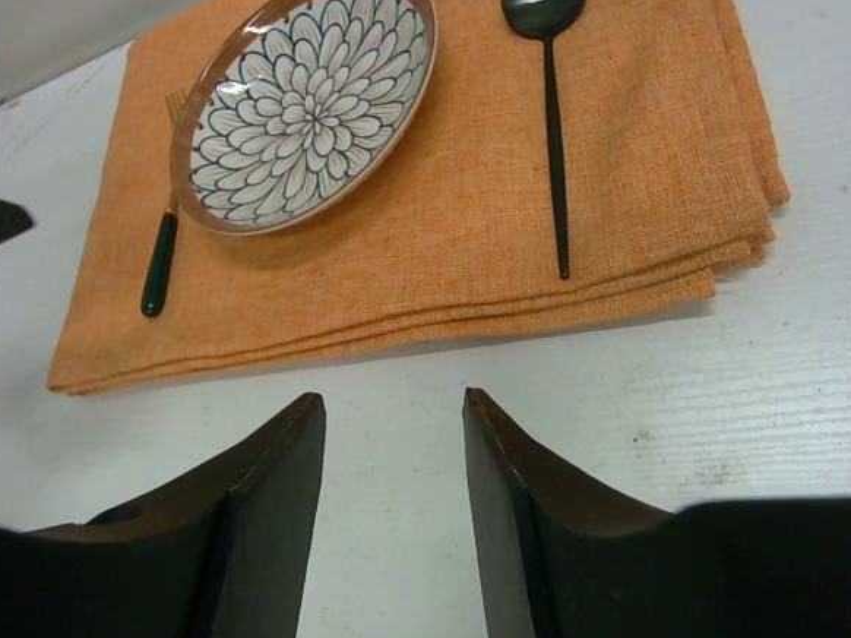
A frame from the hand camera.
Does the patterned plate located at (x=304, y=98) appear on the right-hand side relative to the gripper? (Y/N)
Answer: N
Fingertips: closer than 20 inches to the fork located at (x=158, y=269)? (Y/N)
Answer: Y
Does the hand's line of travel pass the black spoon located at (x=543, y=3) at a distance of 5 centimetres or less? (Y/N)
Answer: N
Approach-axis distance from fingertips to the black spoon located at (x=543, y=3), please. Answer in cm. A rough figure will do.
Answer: 26 centimetres
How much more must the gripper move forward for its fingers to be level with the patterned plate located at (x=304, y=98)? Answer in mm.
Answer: 299 millimetres
